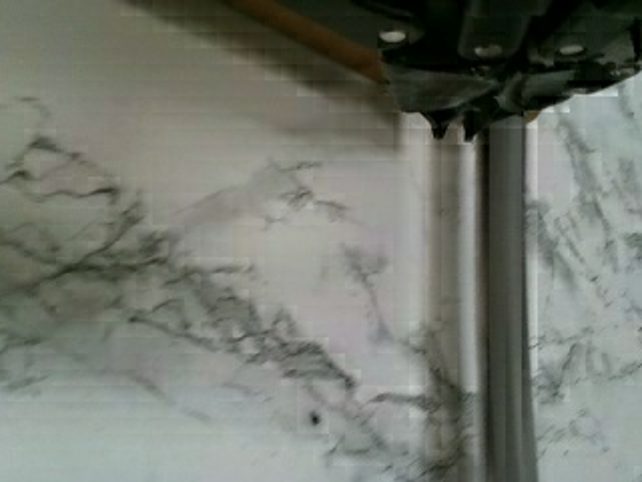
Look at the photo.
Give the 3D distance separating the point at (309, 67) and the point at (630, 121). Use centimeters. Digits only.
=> 20.0
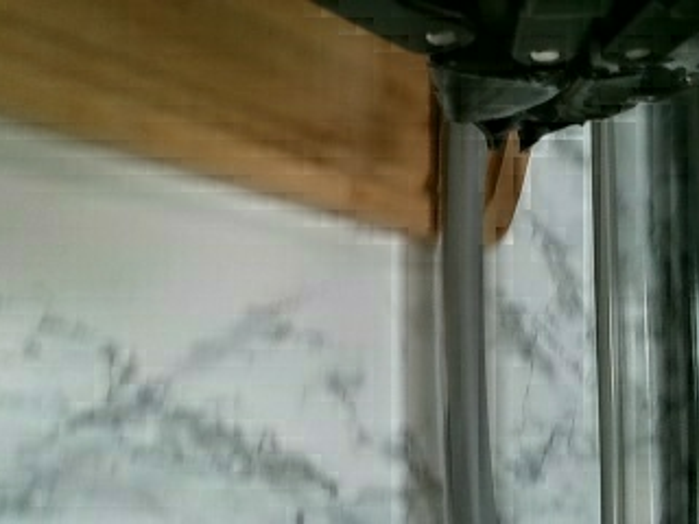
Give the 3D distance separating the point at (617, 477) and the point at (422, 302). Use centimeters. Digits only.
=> 15.9
